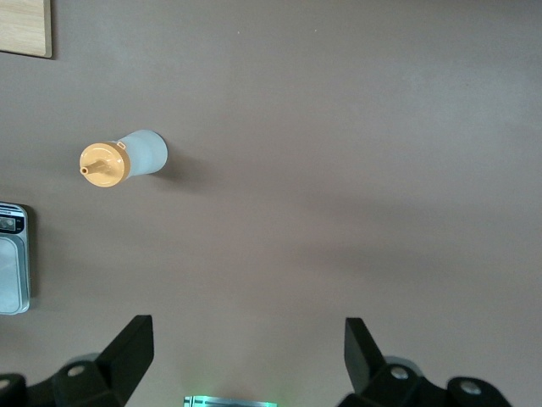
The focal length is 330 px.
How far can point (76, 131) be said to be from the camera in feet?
1.74

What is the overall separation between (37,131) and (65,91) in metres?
0.08

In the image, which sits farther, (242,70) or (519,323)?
(519,323)

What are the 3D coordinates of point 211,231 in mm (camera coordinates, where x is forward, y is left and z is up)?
(581, 109, -48)

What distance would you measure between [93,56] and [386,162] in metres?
0.50

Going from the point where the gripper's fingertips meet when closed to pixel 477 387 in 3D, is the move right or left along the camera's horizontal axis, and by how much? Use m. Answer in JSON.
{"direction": "right", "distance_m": 0.070}

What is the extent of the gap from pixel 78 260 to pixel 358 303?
1.720 ft

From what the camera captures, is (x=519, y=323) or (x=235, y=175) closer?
(x=235, y=175)

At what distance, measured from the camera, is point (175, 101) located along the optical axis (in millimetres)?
522

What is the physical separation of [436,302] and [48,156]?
746 mm

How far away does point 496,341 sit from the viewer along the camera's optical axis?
0.66 metres

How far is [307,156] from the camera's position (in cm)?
55.2

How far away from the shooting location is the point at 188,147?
541mm

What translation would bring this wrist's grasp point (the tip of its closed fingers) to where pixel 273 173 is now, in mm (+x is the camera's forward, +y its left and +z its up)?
(393, -11, 113)

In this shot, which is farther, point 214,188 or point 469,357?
point 469,357

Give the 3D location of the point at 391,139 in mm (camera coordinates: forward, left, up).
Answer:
(549, -199, 110)

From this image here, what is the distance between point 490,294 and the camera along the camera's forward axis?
0.63m

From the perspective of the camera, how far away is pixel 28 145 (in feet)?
1.75

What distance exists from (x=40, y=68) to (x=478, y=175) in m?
0.74

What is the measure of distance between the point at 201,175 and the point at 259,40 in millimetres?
232

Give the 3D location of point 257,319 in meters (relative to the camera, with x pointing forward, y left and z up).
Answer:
(0.629, 0.031, -0.220)

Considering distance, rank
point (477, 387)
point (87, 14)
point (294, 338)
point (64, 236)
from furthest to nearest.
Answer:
point (294, 338) > point (64, 236) > point (87, 14) > point (477, 387)

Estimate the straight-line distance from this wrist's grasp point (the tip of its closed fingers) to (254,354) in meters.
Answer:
0.54

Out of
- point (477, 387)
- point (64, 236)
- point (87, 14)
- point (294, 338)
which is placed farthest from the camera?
point (294, 338)

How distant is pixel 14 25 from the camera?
47.5cm

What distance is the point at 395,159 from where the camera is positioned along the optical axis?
21.97 inches

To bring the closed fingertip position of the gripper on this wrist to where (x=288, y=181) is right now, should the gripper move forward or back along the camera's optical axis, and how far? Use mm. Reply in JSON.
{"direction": "forward", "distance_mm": 398}
